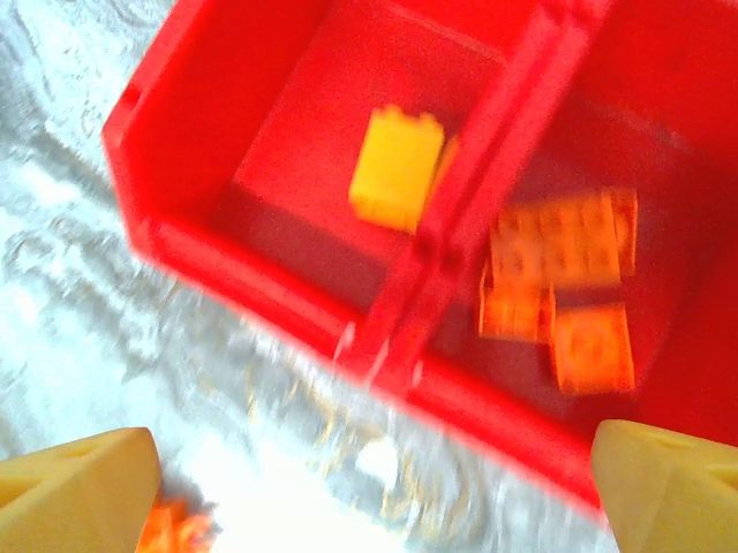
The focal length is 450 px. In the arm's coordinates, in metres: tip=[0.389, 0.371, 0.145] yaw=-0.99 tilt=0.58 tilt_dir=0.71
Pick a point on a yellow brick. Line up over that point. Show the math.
Yellow brick: at (397, 167)
Where the gripper would land: (392, 396)
Error right in the picture ≈ 0.005 m
Error up in the picture ≈ 0.093 m
Picture right, in the arm's axes = (cos(yaw), sin(yaw)) = (cos(-0.99), sin(-0.99)) = (0.549, -0.836)
Picture up, in the arm's axes = (-sin(yaw), cos(yaw)) = (0.836, 0.549)
Move = error right · picture right + error up · picture up = 0.005 · (0.549, -0.836) + 0.093 · (0.836, 0.549) = (0.080, 0.047) m
Target = tip + move = (0.389, 0.371) + (0.080, 0.047) = (0.469, 0.418) m
Distance to move = √(0.080² + 0.047²) = 0.093 m
Lined up before the move (within 0.02 m)? 0.093 ≥ 0.02, so no
